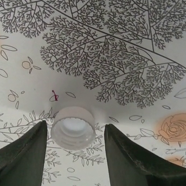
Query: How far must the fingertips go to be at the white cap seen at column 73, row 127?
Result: About 0.002m.
